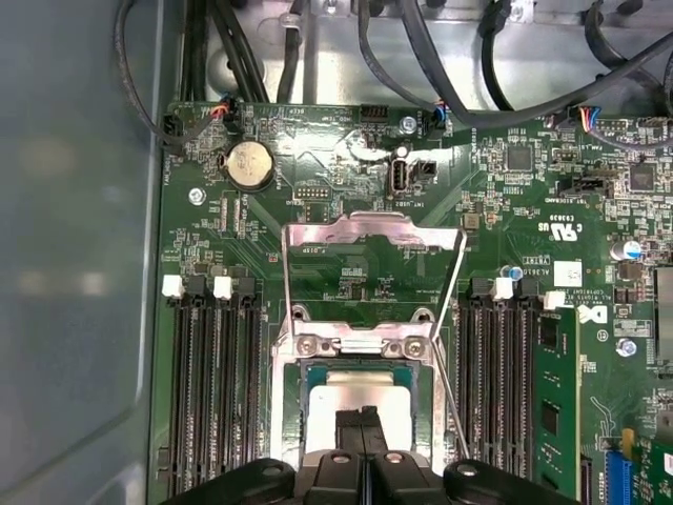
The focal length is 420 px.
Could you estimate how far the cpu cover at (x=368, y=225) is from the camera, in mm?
about 132 millimetres

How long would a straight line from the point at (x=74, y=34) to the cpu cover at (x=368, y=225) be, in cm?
about 10.6 centimetres

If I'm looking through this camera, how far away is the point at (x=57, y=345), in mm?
about 121 millimetres

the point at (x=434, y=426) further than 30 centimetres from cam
no

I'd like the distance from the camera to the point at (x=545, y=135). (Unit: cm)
about 19.3 centimetres

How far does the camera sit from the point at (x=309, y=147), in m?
about 0.190 metres

